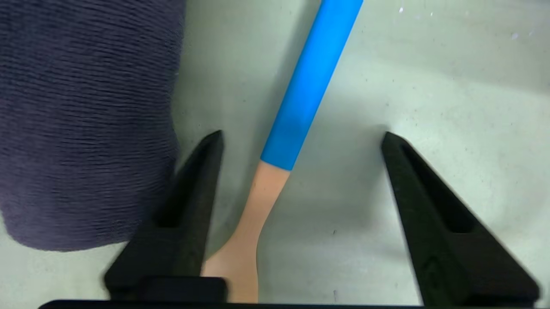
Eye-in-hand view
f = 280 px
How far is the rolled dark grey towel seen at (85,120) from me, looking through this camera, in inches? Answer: About 3.2in from the camera.
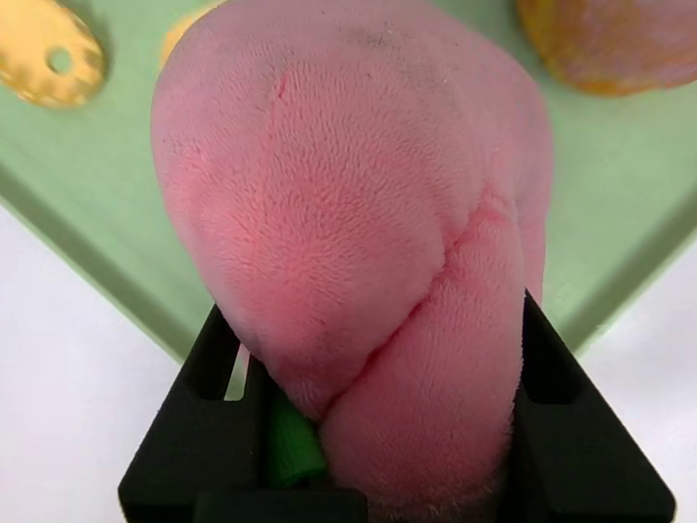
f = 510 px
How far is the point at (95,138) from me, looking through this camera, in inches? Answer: About 7.6in from the camera.
